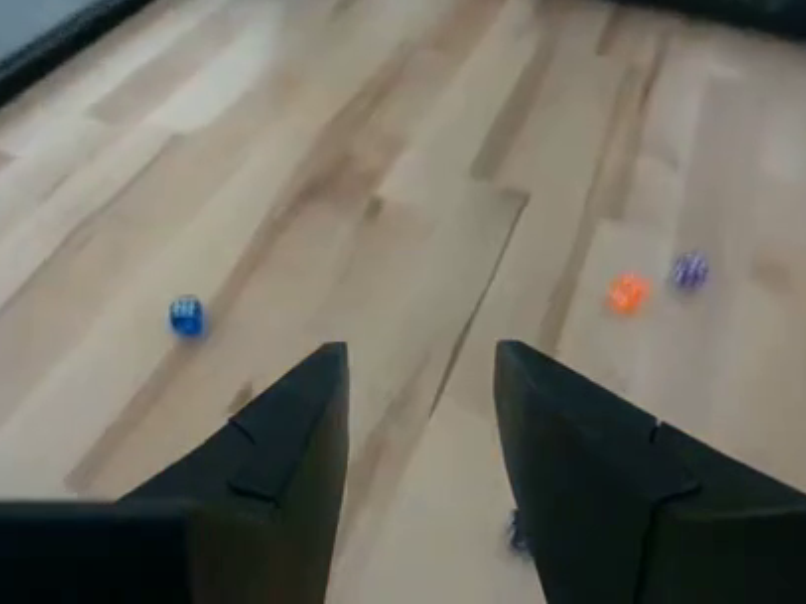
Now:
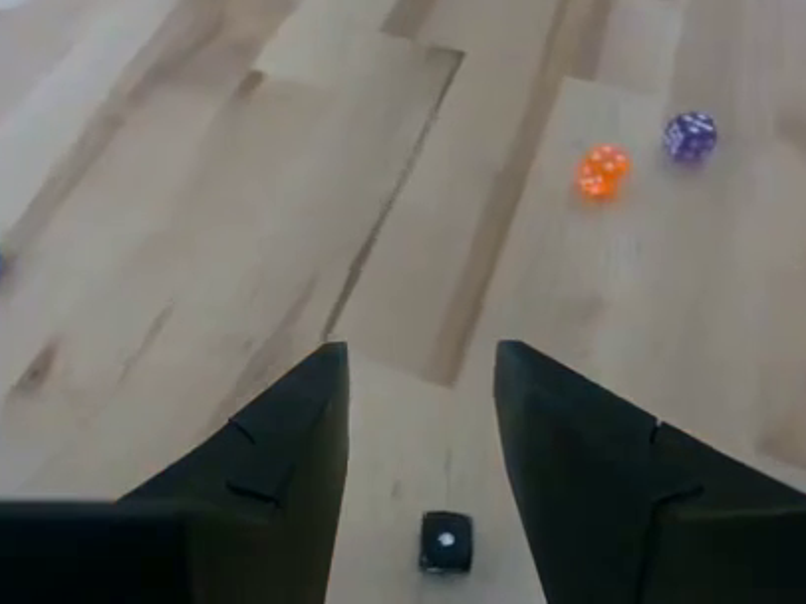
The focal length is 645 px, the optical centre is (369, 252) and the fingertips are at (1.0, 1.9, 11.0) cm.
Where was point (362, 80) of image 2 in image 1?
[456, 210]
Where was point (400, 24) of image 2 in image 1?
[481, 170]
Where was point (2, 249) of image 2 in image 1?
[207, 315]
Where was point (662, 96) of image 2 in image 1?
[669, 240]
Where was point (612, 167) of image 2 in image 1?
[634, 289]
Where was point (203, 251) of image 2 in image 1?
[350, 327]
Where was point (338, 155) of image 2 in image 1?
[442, 264]
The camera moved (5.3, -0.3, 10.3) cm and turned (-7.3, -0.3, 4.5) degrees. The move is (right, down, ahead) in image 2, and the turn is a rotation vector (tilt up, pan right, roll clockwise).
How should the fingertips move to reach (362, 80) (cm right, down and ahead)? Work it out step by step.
Match in image 1: (456, 210)
Lens distortion: small
Without the rotation = (456, 210) rotated by (7.3, 0.3, -4.5) degrees = (454, 119)
Disparity in x = 454 - 362 = 92 px
Pixels from centre = 454 - 369 = 85 px
Depth = (focal length · move right - pixels from centre · move ahead) / disparity = (645 · 5.3 - 85 · 10.3) / 92 = (3418.5 - 875.5) / 92 = 2543 / 92 = 27.6 cm
Right of the camera = (x - centre x) · depth / focal length = (362 - 369) · 27.6 / 645 = -0.3 cm
Down from the camera = (y - centre y) · depth / focal length = (80 - 252) · 27.6 / 645 = -7.4 cm
From the fingertips = (right, down, depth) - fingertips = (-0.3, -7.4, 27.6) - (1.0, 1.9, 11.0) = (-1.3, -9.3, 16.6) cm
Would closing now pinch that exact spot? no
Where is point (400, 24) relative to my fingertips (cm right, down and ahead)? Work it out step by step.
Match in image 1: (481, 170)
Lens distortion: small
Without the rotation = (481, 170) rotated by (7.3, 0.3, -4.5) degrees = (477, 76)
Disparity in x = 477 - 400 = 77 px
Pixels from centre = 477 - 369 = 108 px
Depth = (focal length · move right - pixels from centre · move ahead) / disparity = (645 · 5.3 - 108 · 10.3) / 77 = (3418.5 - 1112.4) / 77 = 2306.1 / 77 = 29.9 cm
Right of the camera = (x - centre x) · depth / focal length = (400 - 369) · 29.9 / 645 = 1.4 cm
Down from the camera = (y - centre y) · depth / focal length = (24 - 252) · 29.9 / 645 = -10.6 cm
From the fingertips = (right, down, depth) - fingertips = (1.4, -10.6, 29.9) - (1.0, 1.9, 11.0) = (0.4, -12.5, 18.9) cm
Would closing now pinch that exact spot? no
